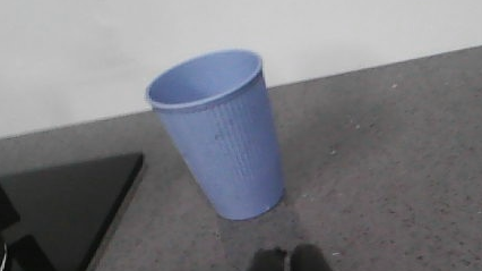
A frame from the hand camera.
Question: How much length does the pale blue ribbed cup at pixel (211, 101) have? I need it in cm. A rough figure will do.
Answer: 12 cm

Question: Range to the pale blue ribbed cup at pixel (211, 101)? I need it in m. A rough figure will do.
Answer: 0.34 m

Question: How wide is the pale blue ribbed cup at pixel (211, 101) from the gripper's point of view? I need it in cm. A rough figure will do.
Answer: 7 cm

